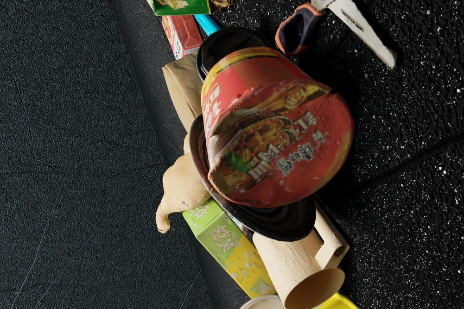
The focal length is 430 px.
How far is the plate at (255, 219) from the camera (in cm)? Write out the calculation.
Endpoints: (189, 136), (314, 228)
Physical span ≈ 17.3 cm
Span in pixels = √((314 - 189)² + (228 - 136)²) = 155 px
Distance = focal length · physical span / span in pixels = 430 · 17.3 / 155 = 48.0 cm
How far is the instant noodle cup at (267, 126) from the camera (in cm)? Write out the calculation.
Endpoints: (268, 47), (268, 207)
Physical span ≈ 15.6 cm
Span in pixels = 207 - 47 = 160 px
Distance = focal length · physical span / span in pixels = 430 · 15.6 / 160 = 41.9 cm
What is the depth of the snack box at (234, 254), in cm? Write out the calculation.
Endpoints: (195, 208), (271, 294)
Physical span ≈ 22.7 cm
Span in pixels = √((271 - 195)² + (294 - 208)²) = 115 px
Distance = focal length · physical span / span in pixels = 430 · 22.7 / 115 = 84.9 cm
